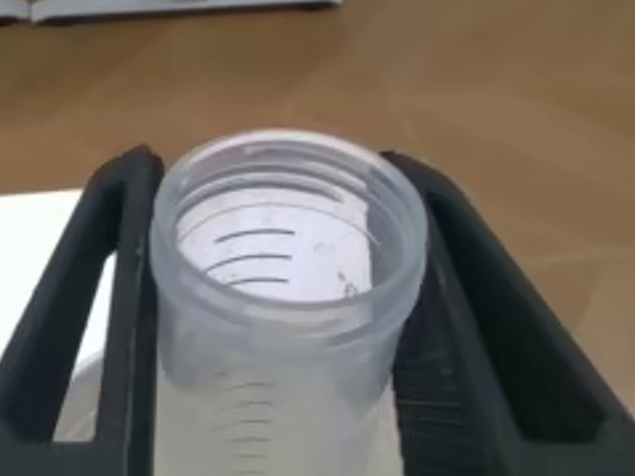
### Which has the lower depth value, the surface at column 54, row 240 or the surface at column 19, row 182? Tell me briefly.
The surface at column 54, row 240.

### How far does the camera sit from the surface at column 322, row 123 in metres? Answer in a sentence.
It's 1.44 m away.

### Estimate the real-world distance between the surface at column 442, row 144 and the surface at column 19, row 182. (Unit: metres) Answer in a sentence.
I'd say 0.68 m.

